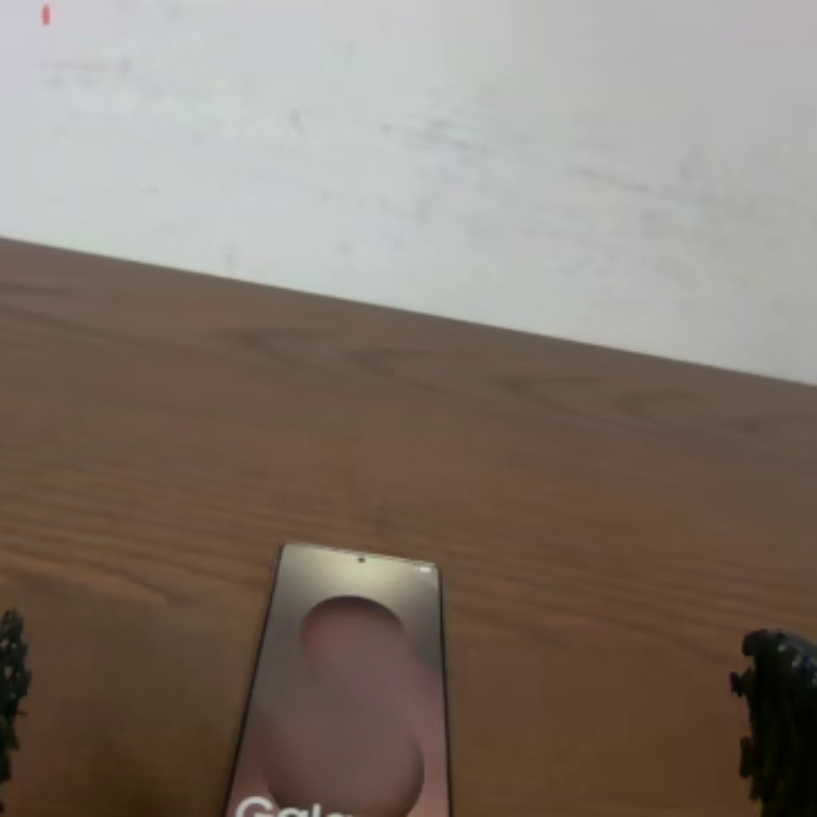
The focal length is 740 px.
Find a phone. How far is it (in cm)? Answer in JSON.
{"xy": [341, 756], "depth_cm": 26.8}
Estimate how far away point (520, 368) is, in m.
0.578
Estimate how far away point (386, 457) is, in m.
0.438
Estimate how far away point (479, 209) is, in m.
0.584
